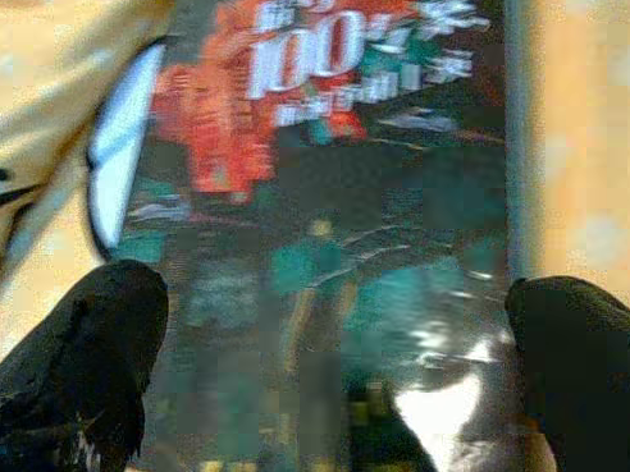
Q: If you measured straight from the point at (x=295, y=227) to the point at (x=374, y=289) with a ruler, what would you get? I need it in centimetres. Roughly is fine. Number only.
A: 3
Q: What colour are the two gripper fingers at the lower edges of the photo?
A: The two gripper fingers are black.
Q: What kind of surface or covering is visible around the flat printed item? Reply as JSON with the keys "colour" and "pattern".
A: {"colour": "yellow-orange", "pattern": "pale spots, with a black-outlined white shape on the left"}
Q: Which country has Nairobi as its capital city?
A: Nairobi is the capital city of Kenya.
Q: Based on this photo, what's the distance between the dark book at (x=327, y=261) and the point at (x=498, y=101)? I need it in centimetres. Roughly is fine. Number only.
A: 6
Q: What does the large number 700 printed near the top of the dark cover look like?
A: The large number printed near the top is 100, not 700, and it is in white digits.
